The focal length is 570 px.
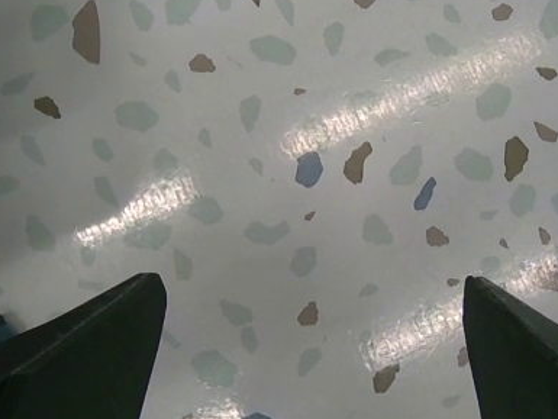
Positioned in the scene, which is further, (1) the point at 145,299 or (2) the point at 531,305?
(2) the point at 531,305

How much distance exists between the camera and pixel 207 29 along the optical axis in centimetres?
25.1

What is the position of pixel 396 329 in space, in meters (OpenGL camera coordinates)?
(0.053, -0.054, -0.251)

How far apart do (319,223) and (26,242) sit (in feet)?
0.406

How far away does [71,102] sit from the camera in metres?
0.251

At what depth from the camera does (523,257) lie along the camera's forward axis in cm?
25.1

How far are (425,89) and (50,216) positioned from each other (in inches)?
6.81

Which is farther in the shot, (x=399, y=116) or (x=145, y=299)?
(x=399, y=116)

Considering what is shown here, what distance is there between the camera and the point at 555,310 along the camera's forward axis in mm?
251

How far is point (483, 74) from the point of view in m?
0.252

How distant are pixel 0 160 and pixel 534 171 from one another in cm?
23.5

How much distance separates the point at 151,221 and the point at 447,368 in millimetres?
147

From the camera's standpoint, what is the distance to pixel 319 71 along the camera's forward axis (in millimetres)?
251

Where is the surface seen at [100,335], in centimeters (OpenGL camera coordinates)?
(-3.4, -2.4, -11.3)

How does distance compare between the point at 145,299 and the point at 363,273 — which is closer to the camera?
the point at 145,299

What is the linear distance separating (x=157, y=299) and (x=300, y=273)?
0.361ft

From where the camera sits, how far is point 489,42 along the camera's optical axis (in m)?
0.252

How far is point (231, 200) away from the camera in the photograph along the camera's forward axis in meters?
0.251

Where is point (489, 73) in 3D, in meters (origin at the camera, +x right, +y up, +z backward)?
(0.097, 0.063, -0.252)

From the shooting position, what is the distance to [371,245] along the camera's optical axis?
0.823 feet

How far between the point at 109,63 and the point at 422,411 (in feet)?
0.676
